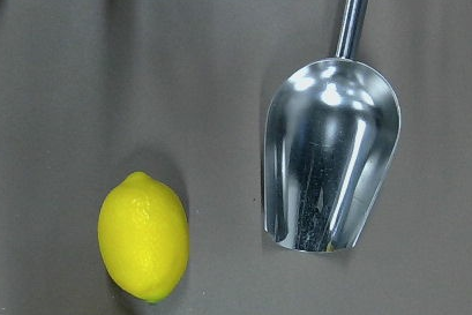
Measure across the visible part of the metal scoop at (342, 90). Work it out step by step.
Real size ~ 8.0 cm
Opposite edges: (293, 74), (398, 109)
Size in the image = sqrt((398 - 293)**2 + (109 - 74)**2) = 111 px
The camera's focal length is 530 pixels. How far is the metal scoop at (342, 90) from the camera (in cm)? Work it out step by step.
Distance from the camera = focal length * real size / size in the image = 530 * 8.0 / 111 = 38.2 cm
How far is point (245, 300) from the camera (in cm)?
42.0
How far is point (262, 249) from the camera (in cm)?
42.1
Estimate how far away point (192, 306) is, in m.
0.42
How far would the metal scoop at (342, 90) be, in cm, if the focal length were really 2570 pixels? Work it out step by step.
Distance from the camera = focal length * real size / size in the image = 2570 * 8.0 / 111 = 185.2 cm
